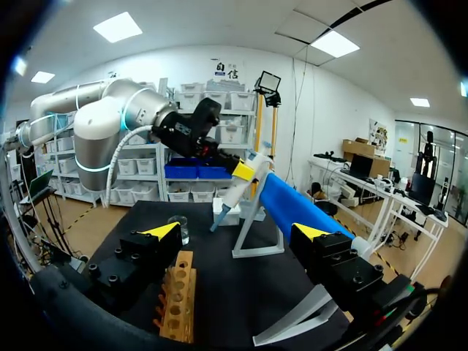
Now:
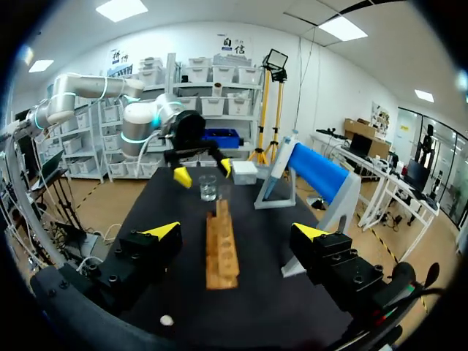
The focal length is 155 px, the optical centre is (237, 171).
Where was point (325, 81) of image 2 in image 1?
[321, 102]
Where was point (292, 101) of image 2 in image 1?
[288, 126]
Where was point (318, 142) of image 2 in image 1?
[316, 168]
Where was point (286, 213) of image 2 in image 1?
[271, 262]
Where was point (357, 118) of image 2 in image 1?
[355, 137]
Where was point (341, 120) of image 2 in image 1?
[339, 142]
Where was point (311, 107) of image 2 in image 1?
[307, 131]
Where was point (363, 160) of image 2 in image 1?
[364, 182]
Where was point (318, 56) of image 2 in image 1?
[312, 77]
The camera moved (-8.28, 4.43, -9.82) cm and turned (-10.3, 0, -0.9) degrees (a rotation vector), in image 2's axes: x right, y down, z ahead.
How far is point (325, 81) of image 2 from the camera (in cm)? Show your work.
In image 1: (321, 102)
Lens distortion: too large to triangulate
Depth by eye ≈ 225.3 cm
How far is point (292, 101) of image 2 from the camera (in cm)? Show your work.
In image 1: (288, 126)
Lens distortion: too large to triangulate
Depth by eye ≈ 234.8 cm
